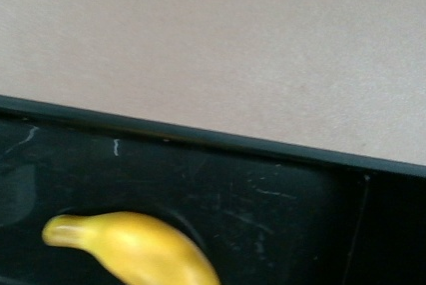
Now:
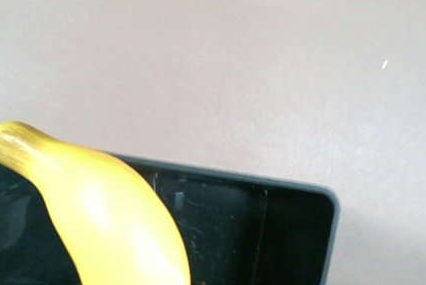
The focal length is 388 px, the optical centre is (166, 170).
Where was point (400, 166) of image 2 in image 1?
out of view
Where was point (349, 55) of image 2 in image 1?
out of view
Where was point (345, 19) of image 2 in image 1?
out of view
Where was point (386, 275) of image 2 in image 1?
out of view
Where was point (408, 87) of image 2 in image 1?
out of view
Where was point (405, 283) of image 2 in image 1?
out of view
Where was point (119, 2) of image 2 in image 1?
out of view
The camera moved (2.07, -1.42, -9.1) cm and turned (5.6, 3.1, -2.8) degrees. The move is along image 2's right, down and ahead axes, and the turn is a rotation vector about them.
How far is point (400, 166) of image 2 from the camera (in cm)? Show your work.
Match in image 1: out of view, so can't triangulate
Depth by eye ~ 32.4 cm
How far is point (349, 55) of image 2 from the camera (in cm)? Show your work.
Match in image 1: out of view, so can't triangulate
Depth by eye ~ 31.7 cm
